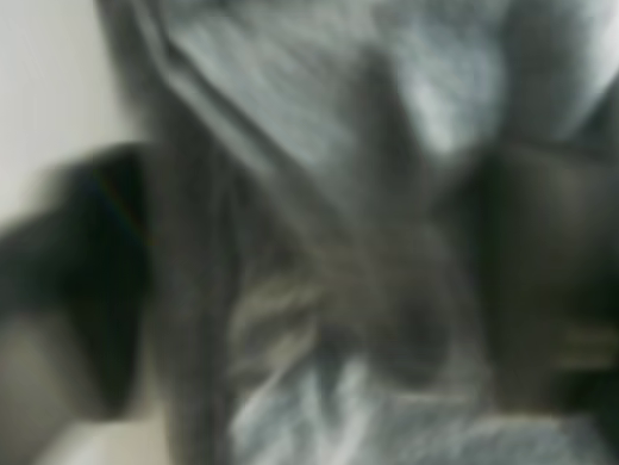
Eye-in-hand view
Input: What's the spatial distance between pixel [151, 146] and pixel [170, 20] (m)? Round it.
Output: About 0.02 m.
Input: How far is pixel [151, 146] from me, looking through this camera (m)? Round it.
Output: About 0.11 m.
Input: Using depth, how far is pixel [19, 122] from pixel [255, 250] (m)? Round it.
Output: About 0.05 m.
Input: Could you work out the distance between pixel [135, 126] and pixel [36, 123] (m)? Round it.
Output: About 0.02 m.
